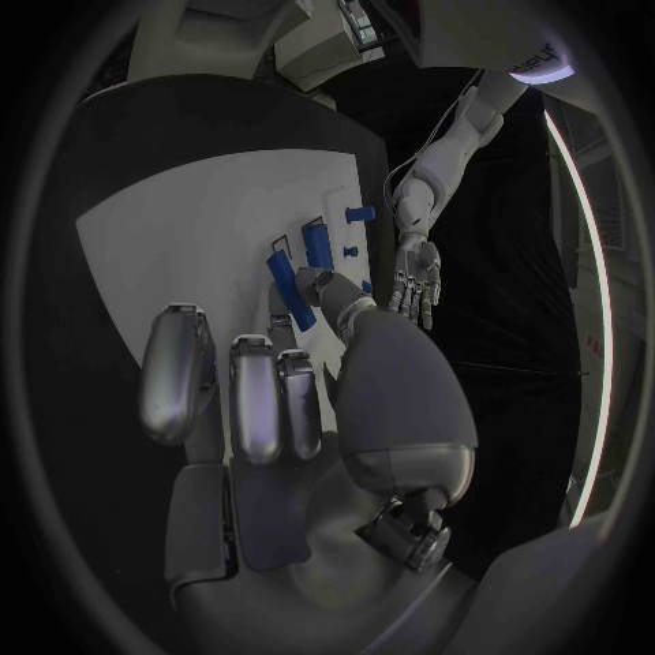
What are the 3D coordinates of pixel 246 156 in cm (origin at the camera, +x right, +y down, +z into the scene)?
(-6.4, -11.5, 12.2)

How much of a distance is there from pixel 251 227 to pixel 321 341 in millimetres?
135

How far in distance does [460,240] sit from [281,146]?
0.933 m

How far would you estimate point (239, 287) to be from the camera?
134mm

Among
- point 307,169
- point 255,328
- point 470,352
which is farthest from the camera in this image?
point 470,352

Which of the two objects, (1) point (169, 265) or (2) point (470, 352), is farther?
(2) point (470, 352)

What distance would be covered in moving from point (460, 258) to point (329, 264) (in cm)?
86.8

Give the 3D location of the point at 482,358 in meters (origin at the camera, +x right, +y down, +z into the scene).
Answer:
(0.753, 0.120, 0.664)

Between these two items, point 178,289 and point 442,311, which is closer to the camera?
point 178,289

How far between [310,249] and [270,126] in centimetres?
11.3

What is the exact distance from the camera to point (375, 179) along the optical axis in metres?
0.423

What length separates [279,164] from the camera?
0.153 metres

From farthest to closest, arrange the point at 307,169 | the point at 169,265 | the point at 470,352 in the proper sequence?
the point at 470,352 → the point at 307,169 → the point at 169,265

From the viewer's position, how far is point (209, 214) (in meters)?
0.106

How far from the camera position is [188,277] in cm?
9.9

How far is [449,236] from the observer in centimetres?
73.3

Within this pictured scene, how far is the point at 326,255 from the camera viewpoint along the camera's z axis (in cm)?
17.8

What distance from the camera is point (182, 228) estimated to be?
0.091 metres

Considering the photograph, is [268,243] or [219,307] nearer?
[219,307]

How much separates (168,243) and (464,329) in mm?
982

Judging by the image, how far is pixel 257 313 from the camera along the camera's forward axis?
15.1cm

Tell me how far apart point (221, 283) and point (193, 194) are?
0.055 m

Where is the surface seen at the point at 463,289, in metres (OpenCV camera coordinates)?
(0.662, -0.137, 0.706)
